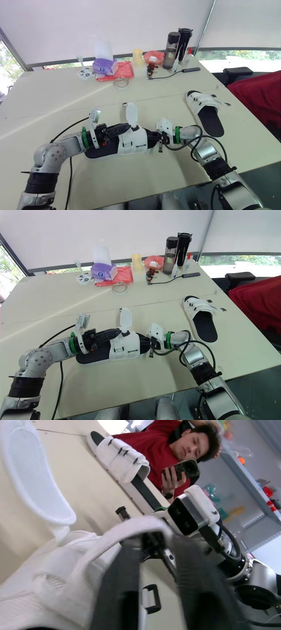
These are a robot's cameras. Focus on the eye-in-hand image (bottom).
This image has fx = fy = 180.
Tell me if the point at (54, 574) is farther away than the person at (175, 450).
Nope.
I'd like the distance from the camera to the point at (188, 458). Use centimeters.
101.7 centimeters, roughly.
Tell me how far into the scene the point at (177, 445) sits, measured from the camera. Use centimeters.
About 101.8 centimeters from the camera.
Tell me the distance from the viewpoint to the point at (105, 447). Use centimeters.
Roughly 37.2 centimeters.
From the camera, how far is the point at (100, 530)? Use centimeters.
Maybe 24.0 centimeters.
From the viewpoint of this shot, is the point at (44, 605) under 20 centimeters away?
Yep.
